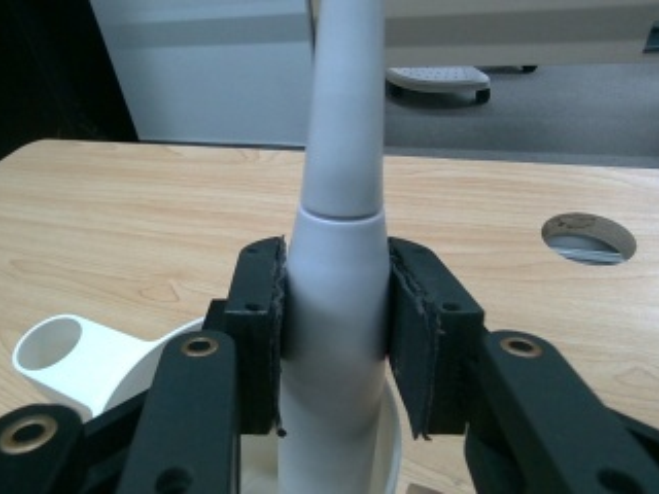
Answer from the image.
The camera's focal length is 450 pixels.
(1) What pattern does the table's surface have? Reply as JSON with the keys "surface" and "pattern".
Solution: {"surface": "tabletop", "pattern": "wood grain"}
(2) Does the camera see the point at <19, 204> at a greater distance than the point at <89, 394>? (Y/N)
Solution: Y.
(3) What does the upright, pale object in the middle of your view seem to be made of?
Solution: It seems to be made of smooth plastic.
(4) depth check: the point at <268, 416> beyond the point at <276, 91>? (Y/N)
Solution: N.
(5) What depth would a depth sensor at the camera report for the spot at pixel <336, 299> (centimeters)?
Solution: 8.7 cm.
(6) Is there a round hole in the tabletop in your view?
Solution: Yes, there is a round hole in the tabletop on the right side.
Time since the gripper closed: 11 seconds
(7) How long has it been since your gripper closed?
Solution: 11 seconds
